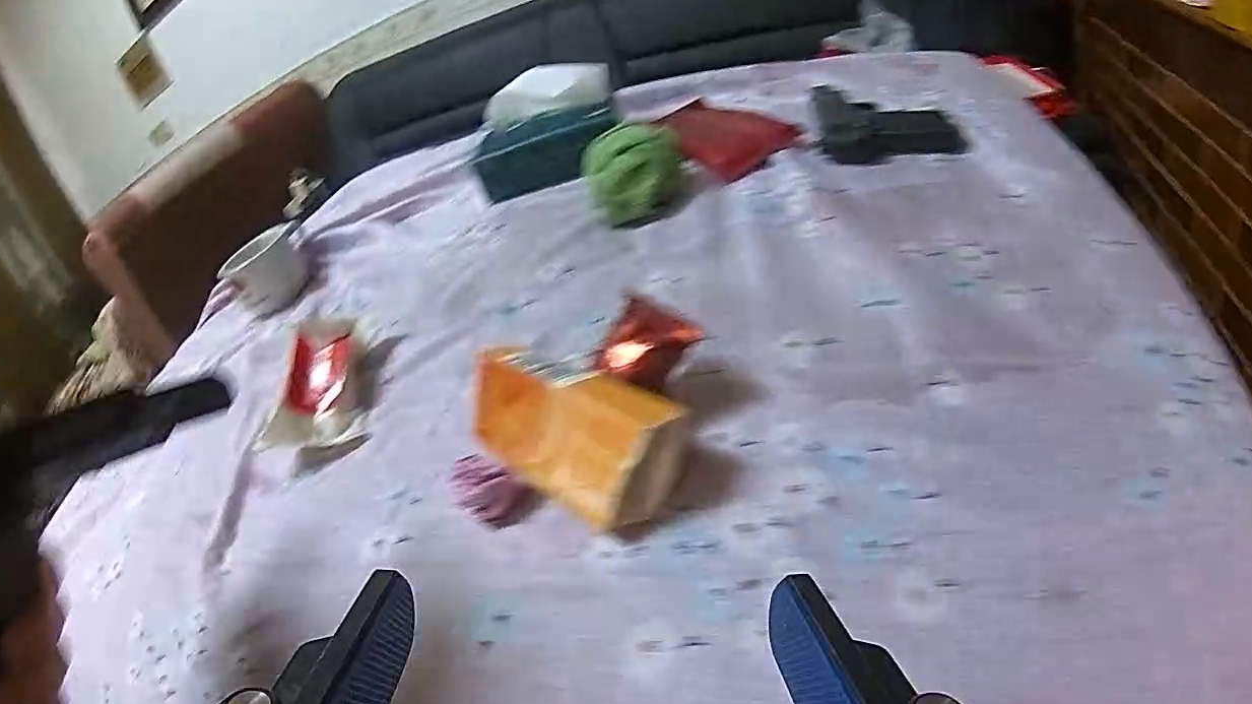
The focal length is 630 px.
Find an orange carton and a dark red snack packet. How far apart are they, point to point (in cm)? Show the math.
Orange carton: at (592, 442), depth ≈ 24.6 cm
Dark red snack packet: at (649, 336), depth ≈ 26.8 cm
Gap in the image plane ≈ 5.1 cm
Depth gap = 26.8 - 24.6 = 2.2 cm
Total distance = √(gap in the image plane² + depth gap²) = √(5.1² + 2.2²) = 5.6 cm
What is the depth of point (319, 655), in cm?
8.6
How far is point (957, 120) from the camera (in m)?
0.408
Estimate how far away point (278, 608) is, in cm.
27.8
